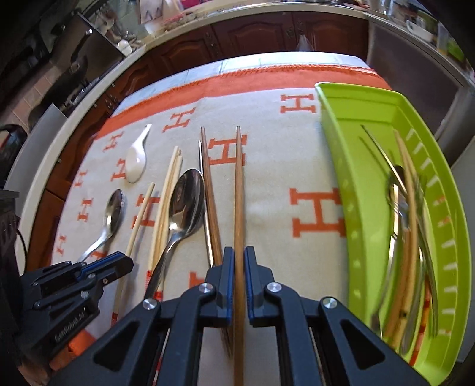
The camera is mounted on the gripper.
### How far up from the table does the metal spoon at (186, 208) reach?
Its top is 2.2 cm up.

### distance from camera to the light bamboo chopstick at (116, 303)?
The camera is 14.9 cm from the light bamboo chopstick at (116, 303).

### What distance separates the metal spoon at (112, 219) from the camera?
It's about 19.2 cm away.

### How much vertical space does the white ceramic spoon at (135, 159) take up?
It's 1.8 cm tall.

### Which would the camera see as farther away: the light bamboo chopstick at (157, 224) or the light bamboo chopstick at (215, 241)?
It would be the light bamboo chopstick at (157, 224).

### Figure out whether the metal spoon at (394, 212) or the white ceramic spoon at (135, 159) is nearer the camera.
The metal spoon, I think.

